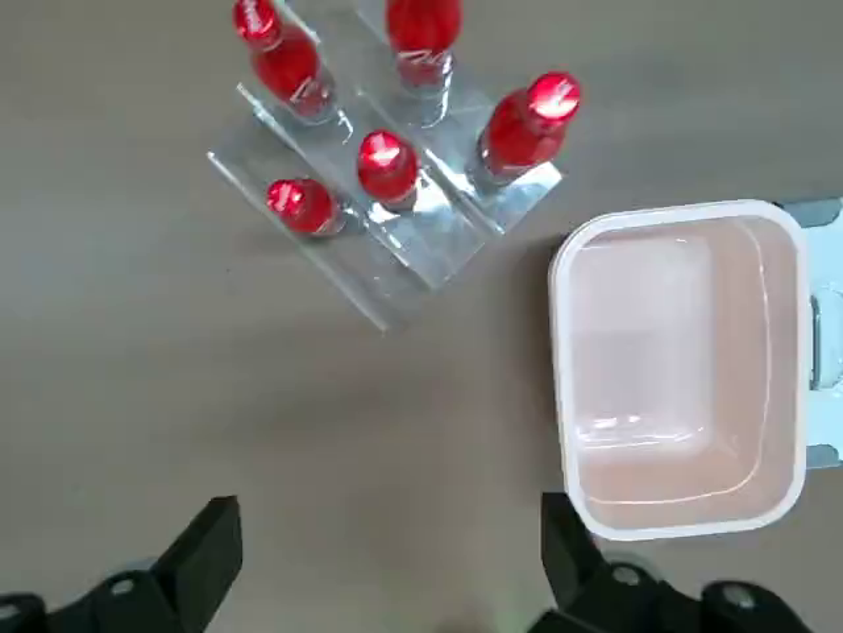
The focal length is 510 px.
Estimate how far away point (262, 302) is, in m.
0.628
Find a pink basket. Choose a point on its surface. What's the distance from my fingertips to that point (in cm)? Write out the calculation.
Where the fingertips would meet: at (395, 497), depth: about 15.6 cm
Pink basket: at (677, 377), depth: about 63.6 cm
Ahead = object depth - fingertip depth = 63.6 - 15.6 = 48.0 cm
Right of the fingertips: about 32.7 cm
Down from the fingertips: about 1.9 cm
Total distance = sqrt(ahead^2 + right^2 + down^2) = sqrt(48.0^2 + 32.7^2 + 1.9^2) = 58.1 cm
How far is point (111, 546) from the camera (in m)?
0.684
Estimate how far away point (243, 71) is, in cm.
58.4
